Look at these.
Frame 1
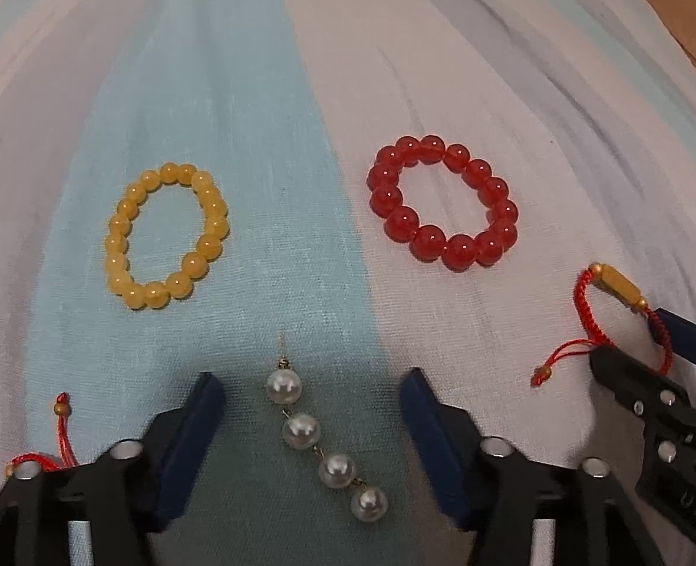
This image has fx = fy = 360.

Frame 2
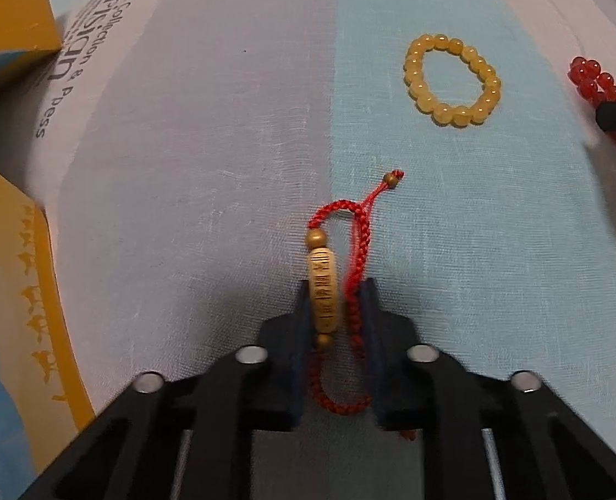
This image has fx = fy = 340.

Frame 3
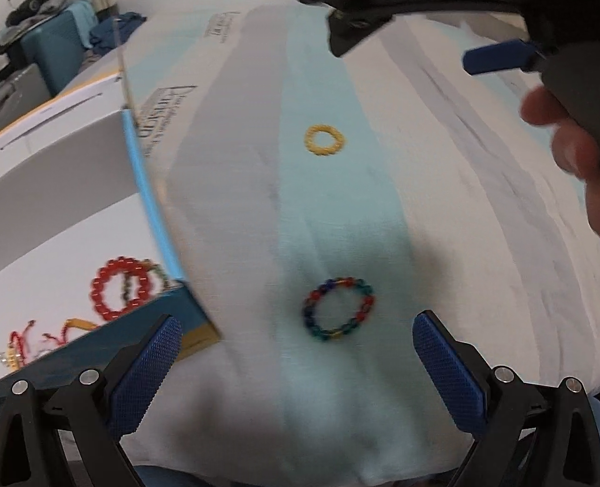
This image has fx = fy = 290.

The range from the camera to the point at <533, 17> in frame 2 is 0.17m.
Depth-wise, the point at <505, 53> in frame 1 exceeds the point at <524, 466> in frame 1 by 0.17m.
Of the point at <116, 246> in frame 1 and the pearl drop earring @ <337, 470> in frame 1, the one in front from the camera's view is the pearl drop earring @ <337, 470> in frame 1.
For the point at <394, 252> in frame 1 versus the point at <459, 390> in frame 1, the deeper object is the point at <394, 252> in frame 1.
